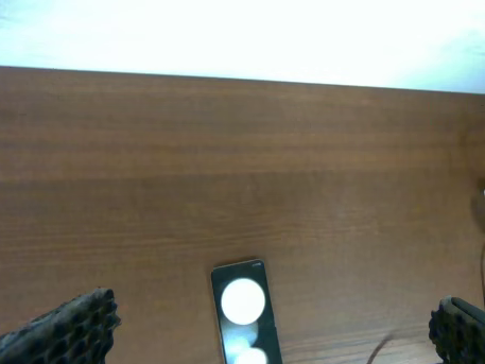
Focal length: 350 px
- TCP aim correction toward the phone (centimetres): left 4.0 and down 28.0
- forward reach from the jaw tips to the phone (centimetres): 23.1
